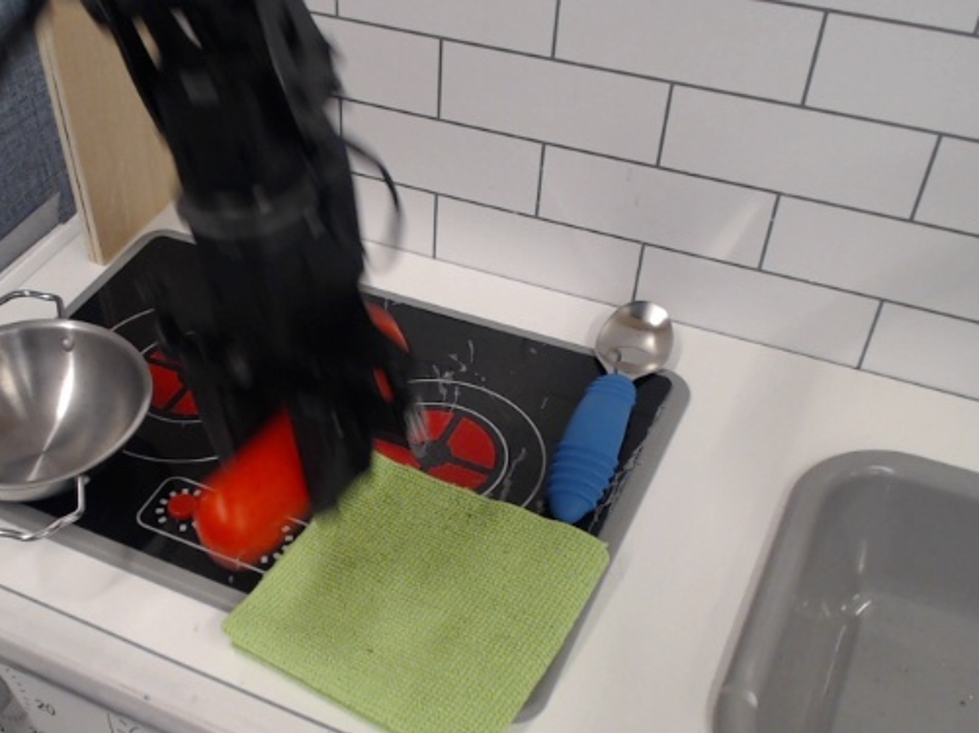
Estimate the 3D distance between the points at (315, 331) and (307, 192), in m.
0.040
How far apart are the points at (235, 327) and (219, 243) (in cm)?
2.9
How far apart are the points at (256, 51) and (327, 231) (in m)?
0.063
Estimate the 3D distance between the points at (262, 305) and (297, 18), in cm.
8.3
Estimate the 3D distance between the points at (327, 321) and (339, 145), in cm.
5.2
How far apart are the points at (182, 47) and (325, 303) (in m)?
0.085
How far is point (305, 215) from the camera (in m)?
0.348
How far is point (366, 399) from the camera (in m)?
0.365
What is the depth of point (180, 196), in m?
0.331
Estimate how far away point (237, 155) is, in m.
0.322
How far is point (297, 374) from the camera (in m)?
0.377
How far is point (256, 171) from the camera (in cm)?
32.3
